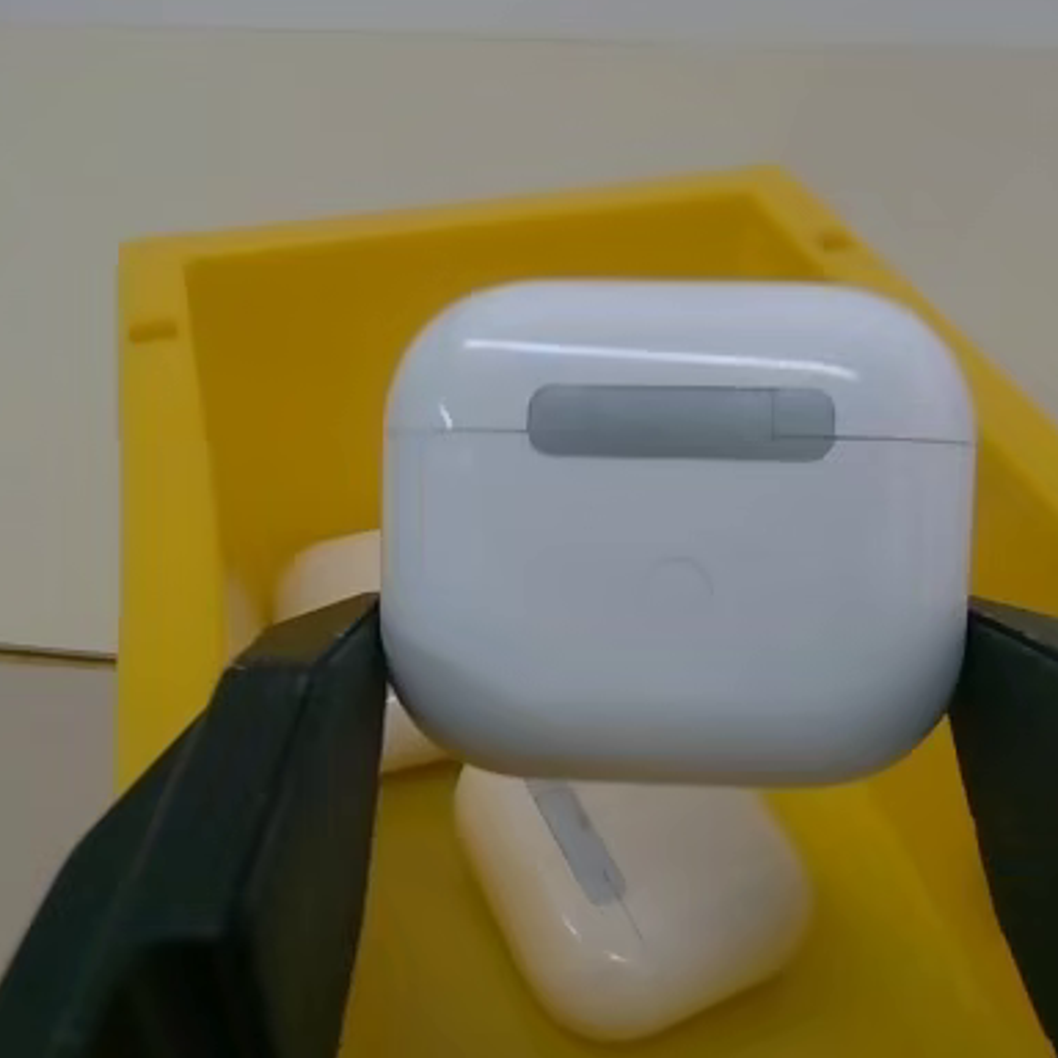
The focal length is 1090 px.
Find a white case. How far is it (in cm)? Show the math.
Location: (676, 535)
Opposite edges: (384, 524), (971, 540)
Apparent size = √((971 − 384)² + (540 − 524)²) = 587 px
Real size ≈ 5.0 cm
Depth = focal length × real size ÷ apparent size = 1090 × 5.0 ÷ 587 = 9.3 cm
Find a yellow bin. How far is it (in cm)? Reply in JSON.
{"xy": [199, 464], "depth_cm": 14.2}
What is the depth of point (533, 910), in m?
0.15
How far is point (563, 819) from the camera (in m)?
0.16
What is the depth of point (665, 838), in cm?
15.4
